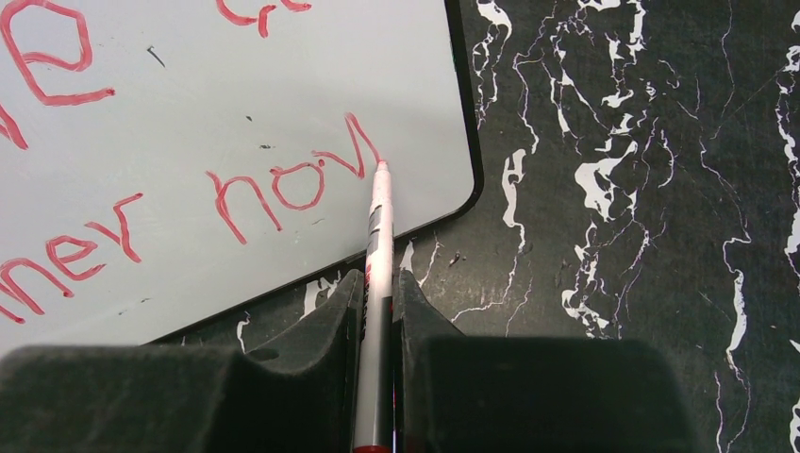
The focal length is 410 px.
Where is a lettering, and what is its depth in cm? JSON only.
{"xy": [87, 245], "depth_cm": 16.9}
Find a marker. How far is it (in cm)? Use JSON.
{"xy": [374, 391], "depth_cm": 10.0}
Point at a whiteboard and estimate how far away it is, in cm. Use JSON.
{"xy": [192, 108], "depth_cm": 14.9}
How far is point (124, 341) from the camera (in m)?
0.21
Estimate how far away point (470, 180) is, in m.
0.21
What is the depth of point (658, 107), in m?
0.27
